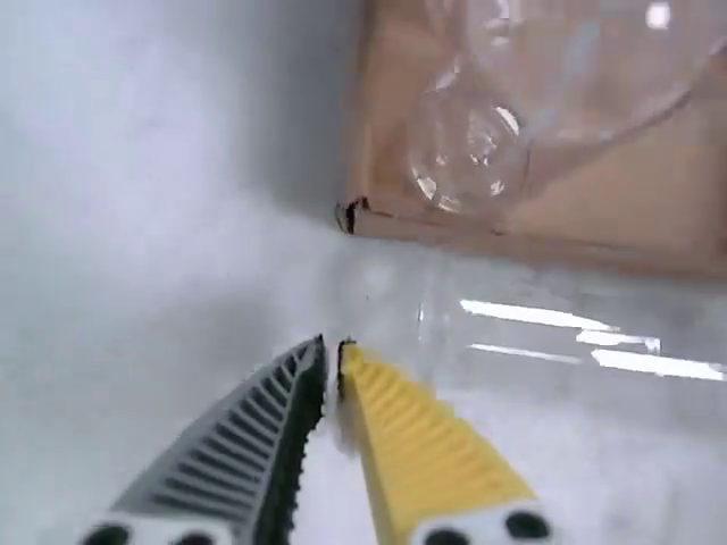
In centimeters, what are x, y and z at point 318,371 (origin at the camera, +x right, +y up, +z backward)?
(-1.1, -2.3, -12.4)

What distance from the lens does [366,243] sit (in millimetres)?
167

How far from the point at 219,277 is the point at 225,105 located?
58 millimetres

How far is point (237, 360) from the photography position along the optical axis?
0.164 m

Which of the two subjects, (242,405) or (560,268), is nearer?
(242,405)

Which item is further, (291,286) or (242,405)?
(291,286)

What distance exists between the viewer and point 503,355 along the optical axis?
0.164 meters

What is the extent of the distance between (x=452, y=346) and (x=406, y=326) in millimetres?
16

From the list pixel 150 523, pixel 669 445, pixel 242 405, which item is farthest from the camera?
pixel 669 445

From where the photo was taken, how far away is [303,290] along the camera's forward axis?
16.6 centimetres

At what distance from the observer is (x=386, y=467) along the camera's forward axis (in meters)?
0.093

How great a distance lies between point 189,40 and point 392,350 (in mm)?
125

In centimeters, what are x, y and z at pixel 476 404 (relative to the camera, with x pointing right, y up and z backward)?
(3.5, -4.1, -16.3)

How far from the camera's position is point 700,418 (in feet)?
0.535

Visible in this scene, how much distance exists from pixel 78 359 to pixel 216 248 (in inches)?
2.18

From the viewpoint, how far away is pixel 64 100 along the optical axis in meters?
0.172

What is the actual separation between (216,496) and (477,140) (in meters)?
0.129

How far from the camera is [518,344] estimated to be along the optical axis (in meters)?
0.165

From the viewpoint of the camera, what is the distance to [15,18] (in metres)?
0.175

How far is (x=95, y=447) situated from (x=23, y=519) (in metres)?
0.031

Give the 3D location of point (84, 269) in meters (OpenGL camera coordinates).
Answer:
(-0.090, 0.002, -0.166)

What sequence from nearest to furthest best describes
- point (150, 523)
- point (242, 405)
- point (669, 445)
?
point (150, 523)
point (242, 405)
point (669, 445)

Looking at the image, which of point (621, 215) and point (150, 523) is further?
point (621, 215)
